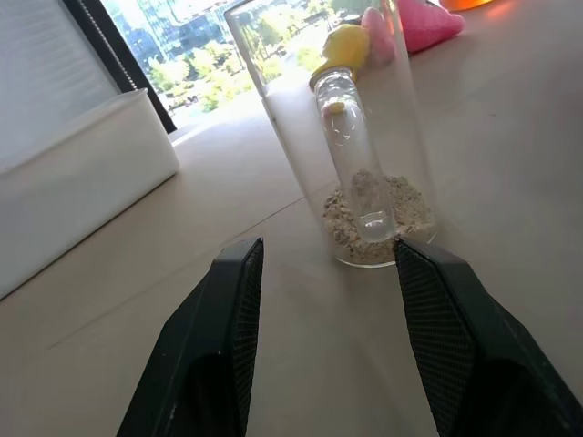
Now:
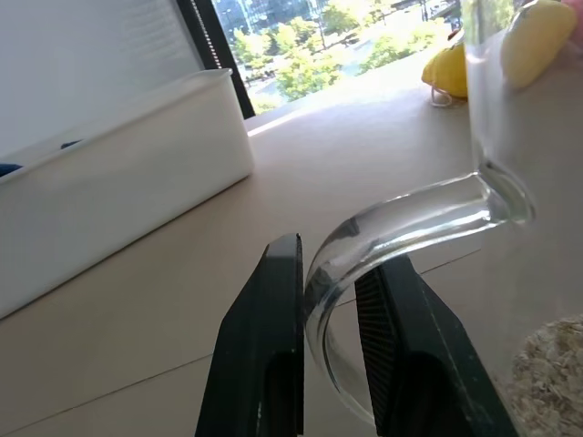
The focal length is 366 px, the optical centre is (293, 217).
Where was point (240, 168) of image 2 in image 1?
[166, 167]
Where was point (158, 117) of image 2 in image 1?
[89, 132]
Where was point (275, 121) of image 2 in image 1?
[194, 130]
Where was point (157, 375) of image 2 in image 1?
[118, 309]
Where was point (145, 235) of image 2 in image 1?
[92, 234]
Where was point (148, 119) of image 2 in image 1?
[81, 134]
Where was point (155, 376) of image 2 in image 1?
[117, 310]
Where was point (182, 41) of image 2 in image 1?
[99, 74]
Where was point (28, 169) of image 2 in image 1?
out of view
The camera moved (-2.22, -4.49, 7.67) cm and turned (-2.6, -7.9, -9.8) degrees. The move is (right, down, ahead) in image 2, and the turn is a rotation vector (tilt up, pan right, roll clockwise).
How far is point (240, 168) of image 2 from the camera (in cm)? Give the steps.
In image 1: (166, 167)
Lens distortion: small
Without the rotation = (166, 167) rotated by (2.6, 7.9, 9.8) degrees = (231, 136)
Disparity in y = 136 − 168 = -32 px
Pixels from centre = 136 − 217 = -81 px
Depth = (focal length × move down − pixels from centre × move ahead) ÷ disparity = (366 × (-4.49) − (-81) × 7.67) ÷ (-32) = (-1643.34 − (-621.27)) ÷ (-32) = -1022.07 ÷ (-32) = 31.9 cm
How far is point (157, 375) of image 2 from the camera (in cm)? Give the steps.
In image 1: (118, 309)
Lens distortion: small
Without the rotation = (118, 309) rotated by (2.6, 7.9, 9.8) degrees = (167, 262)
Disparity in y = 262 − 375 = -113 px
Pixels from centre = 262 − 217 = 45 px
Depth = (focal length × move down − pixels from centre × move ahead) ÷ disparity = (366 × (-4.49) − 45 × 7.67) ÷ (-113) = (-1643.34 − 345.15) ÷ (-113) = -1988.49 ÷ (-113) = 17.6 cm
